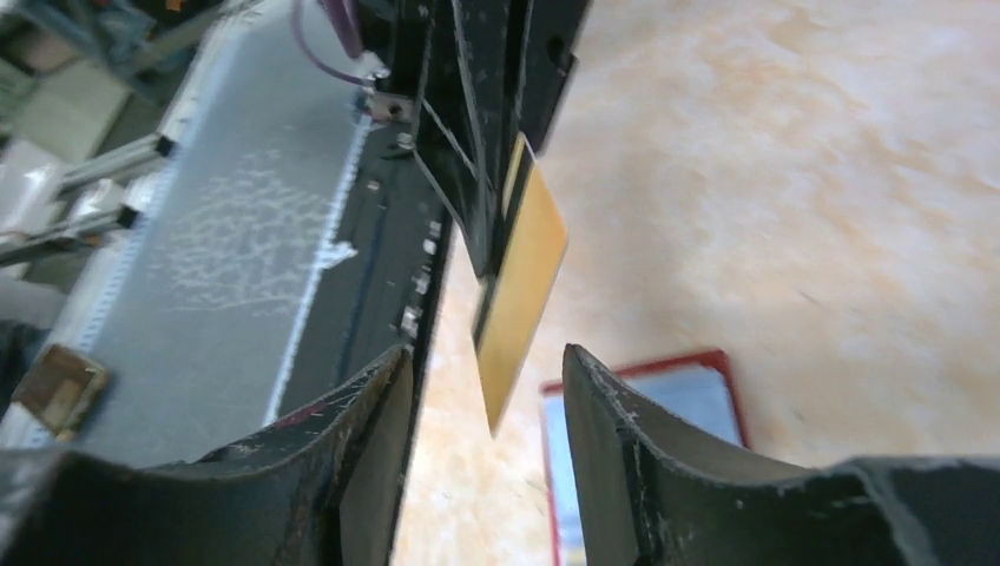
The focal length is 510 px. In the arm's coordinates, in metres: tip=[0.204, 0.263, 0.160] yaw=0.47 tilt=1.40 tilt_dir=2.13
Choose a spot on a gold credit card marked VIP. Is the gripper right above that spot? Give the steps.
Gold credit card marked VIP: at (515, 294)
Where the gripper would land: (502, 368)
Error right in the picture ≈ 0.010 m
Error up in the picture ≈ 0.019 m
Picture right, in the arm's axes = (cos(yaw), sin(yaw)) = (cos(0.47), sin(0.47)) = (0.892, 0.453)
Picture up, in the arm's axes = (-sin(yaw), cos(yaw)) = (-0.453, 0.892)
Move = error right × picture right + error up × picture up = 0.010 × (0.892, 0.453) + 0.019 × (-0.453, 0.892) = (0.000, 0.021) m
New position = tip + move = (0.204, 0.263) + (0.000, 0.021) = (0.204, 0.284) m
Length of the move = √(0.000² + 0.021²) = 0.021 m
Lined up (within 0.02 m)? 0.021 ≥ 0.02, so no
